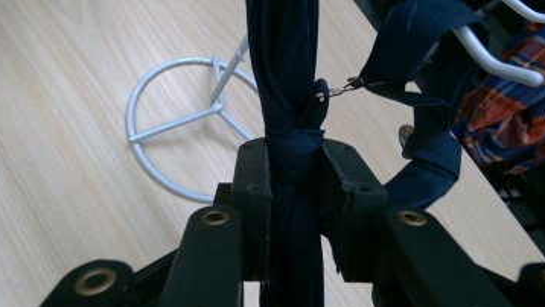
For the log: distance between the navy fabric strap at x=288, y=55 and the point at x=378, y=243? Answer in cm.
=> 5.6 centimetres or so.
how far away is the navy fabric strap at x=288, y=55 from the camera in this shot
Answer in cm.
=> It's about 9.4 centimetres away.
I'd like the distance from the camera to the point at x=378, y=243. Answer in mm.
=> It's 76 millimetres away.
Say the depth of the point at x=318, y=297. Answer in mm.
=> Maybe 95 millimetres.
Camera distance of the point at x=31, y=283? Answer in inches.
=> 7.5 inches.
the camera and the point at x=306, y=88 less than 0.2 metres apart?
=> yes
